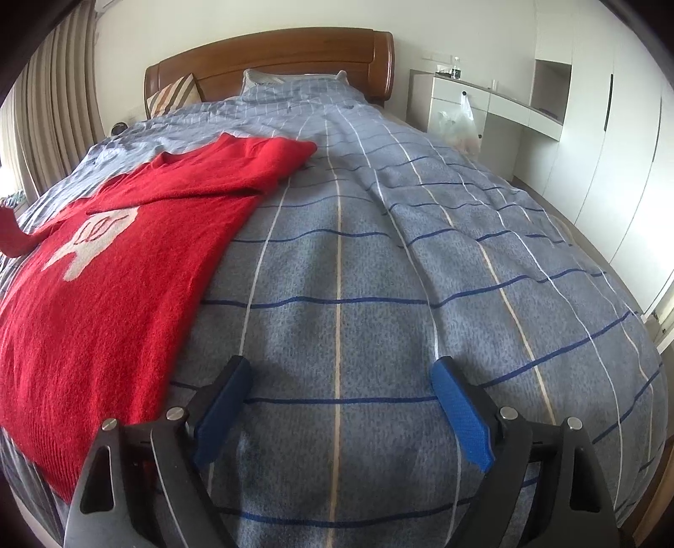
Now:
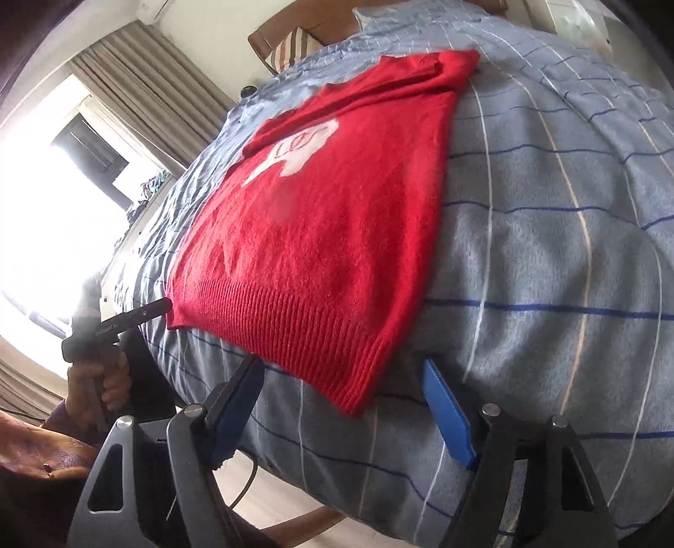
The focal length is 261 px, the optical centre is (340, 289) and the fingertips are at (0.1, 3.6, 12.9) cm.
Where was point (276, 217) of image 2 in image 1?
[46, 338]
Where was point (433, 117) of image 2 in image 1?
[209, 237]
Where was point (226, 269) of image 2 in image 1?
[14, 379]
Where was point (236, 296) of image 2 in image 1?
[21, 417]
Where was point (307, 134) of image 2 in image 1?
[110, 219]
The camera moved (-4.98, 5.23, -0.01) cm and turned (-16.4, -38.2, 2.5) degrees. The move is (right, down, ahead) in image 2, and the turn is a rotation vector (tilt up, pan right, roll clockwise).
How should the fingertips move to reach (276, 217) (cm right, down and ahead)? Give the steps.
In image 1: (46, 338)
Lens distortion: too large to triangulate
Depth ≈ 18.3 cm
Right of the camera ≈ -4.7 cm
Down from the camera ≈ -5.3 cm
Offset = (right, down, depth) - fingertips = (-4.7, -5.3, 18.3) - (0.1, 3.6, 12.9) = (-4.8, -8.9, 5.4) cm
If I closed now, would that point be between the fingertips? no
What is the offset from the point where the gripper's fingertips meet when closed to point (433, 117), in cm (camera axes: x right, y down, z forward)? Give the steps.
In image 1: (209, 237)
Lens distortion: too large to triangulate
Depth ≈ 15.4 cm
Right of the camera ≈ 6.9 cm
Down from the camera ≈ -12.9 cm
Offset = (right, down, depth) - fingertips = (6.9, -12.9, 15.4) - (0.1, 3.6, 12.9) = (6.8, -16.5, 2.5) cm
If I closed now, would that point be between the fingertips? no
